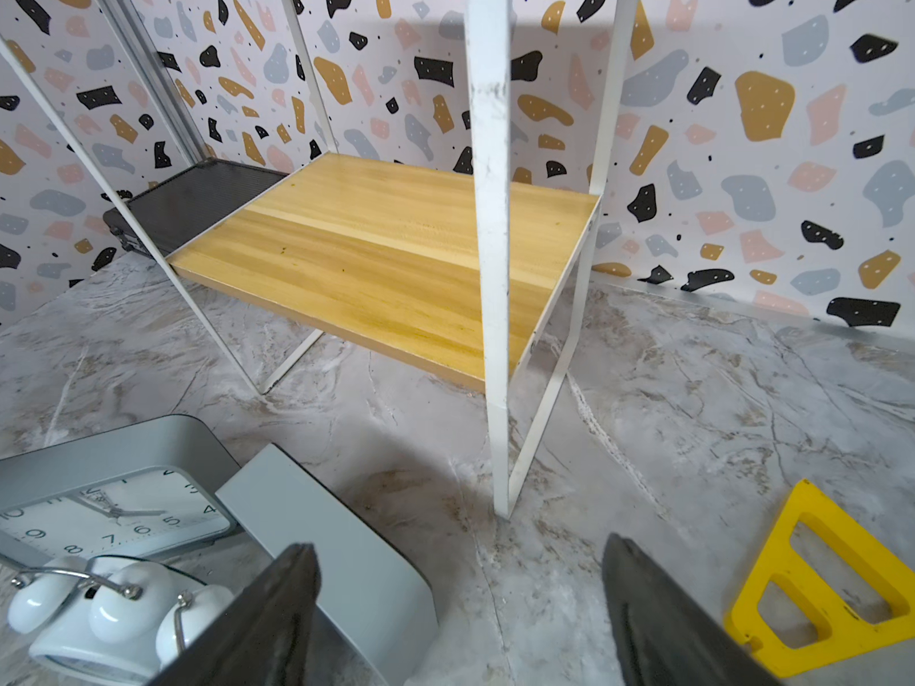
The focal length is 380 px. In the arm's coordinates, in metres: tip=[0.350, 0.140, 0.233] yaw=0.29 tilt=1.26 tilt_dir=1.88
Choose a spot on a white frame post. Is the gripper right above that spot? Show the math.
White frame post: pixel (486, 41)
Spot straight below the gripper: (488, 685)
Offset right in the picture ≈ 0.012 m
Offset up in the picture ≈ 0.084 m
Picture right, in the arm's axes = (cos(yaw), sin(yaw)) = (cos(0.29), sin(0.29)) = (0.958, 0.286)
Picture up, in the arm's axes = (-sin(yaw), cos(yaw)) = (-0.286, 0.958)
Move = offset right × picture right + offset up × picture up = 0.012 × (0.958, 0.286) + 0.084 × (-0.286, 0.958) = (-0.013, 0.084) m
New position = tip + move = (0.350, 0.140) + (-0.013, 0.084) = (0.337, 0.224) m
Length of the move = √((-0.013)² + 0.084²) = 0.085 m
Lined up (within 0.02 m)? 0.085 ≥ 0.02, so no
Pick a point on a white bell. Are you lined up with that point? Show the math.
White bell: pixel (120, 618)
Spot straight below the gripper: (488, 685)
Offset right in the picture ≈ -0.192 m
Offset up in the picture ≈ 0.017 m
Picture right, in the arm's axes = (cos(yaw), sin(yaw)) = (cos(0.29), sin(0.29)) = (0.958, 0.286)
Picture up, in the arm's axes = (-sin(yaw), cos(yaw)) = (-0.286, 0.958)
Move = offset right × picture right + offset up × picture up = -0.192 × (0.958, 0.286) + 0.017 × (-0.286, 0.958) = (-0.189, -0.039) m
New position = tip + move = (0.350, 0.140) + (-0.189, -0.039) = (0.161, 0.101) m
Length of the move = √((-0.189)² + (-0.039)²) = 0.193 m
Lined up (within 0.02 m)? 0.193 ≥ 0.02, so no
